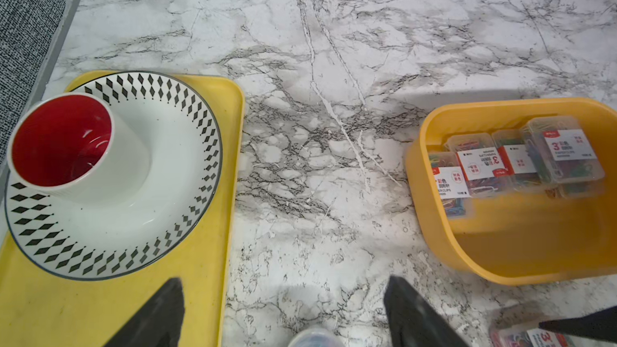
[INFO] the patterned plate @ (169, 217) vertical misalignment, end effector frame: Down by 107mm.
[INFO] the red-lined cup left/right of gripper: Left.
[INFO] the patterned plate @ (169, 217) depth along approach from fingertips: 150mm.
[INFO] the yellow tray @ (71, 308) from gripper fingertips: 268mm.
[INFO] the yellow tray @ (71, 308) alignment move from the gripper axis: Left by 194mm and down by 159mm.
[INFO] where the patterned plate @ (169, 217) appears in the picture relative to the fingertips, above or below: Above.
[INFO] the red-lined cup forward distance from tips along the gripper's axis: 165mm.
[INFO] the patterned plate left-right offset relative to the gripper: Left by 113mm.
